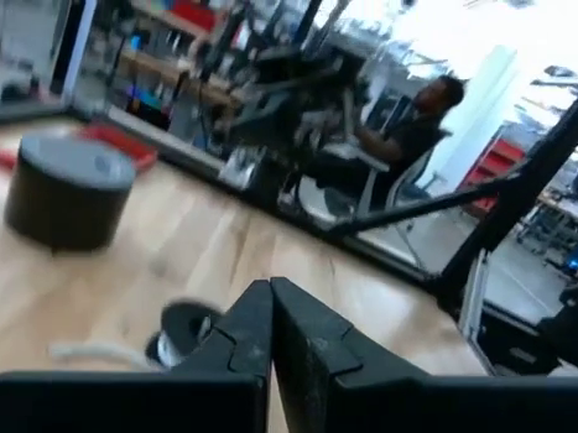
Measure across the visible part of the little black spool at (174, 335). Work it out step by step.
True size ≈ 5.5 cm
Opposite edges: (155, 362), (199, 303)
Size in pixels = √((199 − 155)² + (362 − 303)²) = 74 px
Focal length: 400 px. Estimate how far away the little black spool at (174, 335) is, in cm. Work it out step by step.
Distance = focal length × true size / size in pixels = 400 × 5.5 / 74 = 29.7 cm
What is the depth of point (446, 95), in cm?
240.6
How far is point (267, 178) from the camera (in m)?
0.690
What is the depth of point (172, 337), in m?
0.279
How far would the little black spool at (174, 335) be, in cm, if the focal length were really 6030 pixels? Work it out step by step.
Distance = focal length × true size / size in pixels = 6030 × 5.5 / 74 = 448.2 cm
